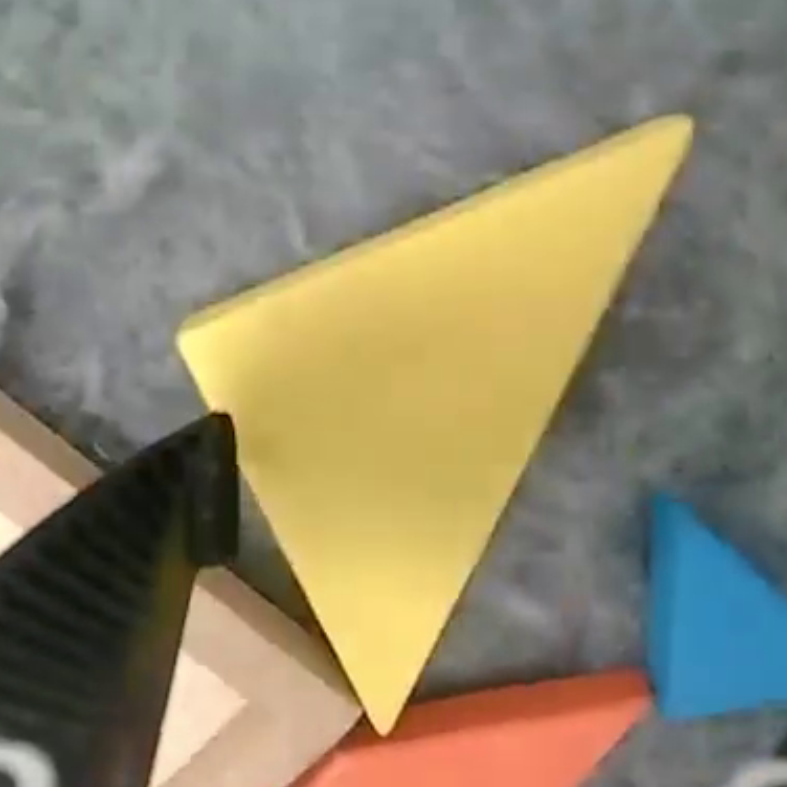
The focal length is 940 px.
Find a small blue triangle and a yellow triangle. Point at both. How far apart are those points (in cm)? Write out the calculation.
Small blue triangle: pixel (721, 635), depth ≈ 13.8 cm
Yellow triangle: pixel (438, 384), depth ≈ 12.8 cm
Offset across the image ≈ 5.6 cm
Depth offset = 13.8 − 12.8 = 1.0 cm
Total distance = √(offset across the image² + depth offset²) = √(5.6² + 1.0²) = 5.7 cm
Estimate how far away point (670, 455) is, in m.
0.138
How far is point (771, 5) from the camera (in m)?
0.121
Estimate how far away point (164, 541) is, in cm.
10.2
